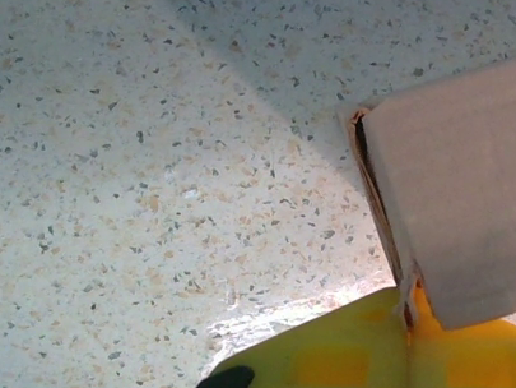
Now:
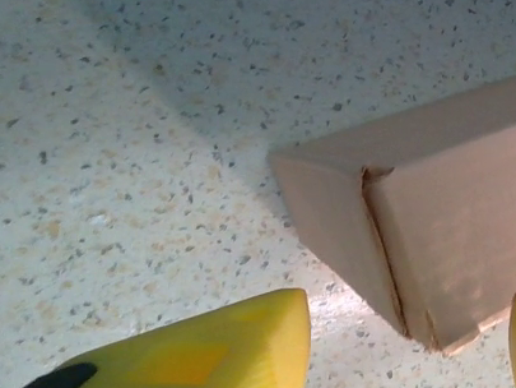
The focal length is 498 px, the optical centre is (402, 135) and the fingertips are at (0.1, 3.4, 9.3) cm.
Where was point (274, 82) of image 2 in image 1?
[349, 50]
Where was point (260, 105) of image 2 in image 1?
[335, 75]
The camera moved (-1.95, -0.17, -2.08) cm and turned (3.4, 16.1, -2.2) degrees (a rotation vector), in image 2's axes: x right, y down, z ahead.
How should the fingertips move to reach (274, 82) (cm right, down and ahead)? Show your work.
Same point in image 1: (349, 50)
Lens distortion: small
Without the rotation = (349, 50) rotated by (-3.4, -16.1, 2.2) degrees = (203, 70)
Disparity in x = 203 - 274 = -71 px
Pixels from centre = 203 - 402 = -199 px
Depth = (focal length × move right - pixels from centre × move ahead) / disparity = (498 × (-1.95) - (-199) × (-2.08)) / (-71) = (-971.1 - 413.92) / (-71) = -1385.02 / (-71) = 19.5 cm
Right of the camera = (x - centre x) × depth / focal length = (274 - 402) × 19.5 / 498 = -5.0 cm
Down from the camera = (y - centre y) × depth / focal length = (82 - 135) × 19.5 / 498 = -2.1 cm
From the fingertips = (right, down, depth) - fingertips = (-5.0, -2.1, 19.5) - (0.1, 3.4, 9.3) = (-5.1, -5.5, 10.2) cm
Between the fingers? no
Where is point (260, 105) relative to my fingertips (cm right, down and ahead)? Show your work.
Same point in image 1: (335, 75)
Lens distortion: small
Without the rotation = (335, 75) rotated by (-3.4, -16.1, 2.2) degrees = (186, 96)
Disparity in x = 186 - 260 = -74 px
Pixels from centre = 186 - 402 = -216 px
Depth = (focal length × move right - pixels from centre × move ahead) / disparity = (498 × (-1.95) - (-216) × (-2.08)) / (-74) = (-971.1 - 449.28) / (-74) = -1420.38 / (-74) = 19.2 cm
Right of the camera = (x - centre x) × depth / focal length = (260 - 402) × 19.2 / 498 = -5.5 cm
Down from the camera = (y - centre y) × depth / focal length = (105 - 135) × 19.2 / 498 = -1.2 cm
From the fingertips = (right, down, depth) - fingertips = (-5.5, -1.2, 19.2) - (0.1, 3.4, 9.3) = (-5.6, -4.6, 9.9) cm
Between the fingers? no
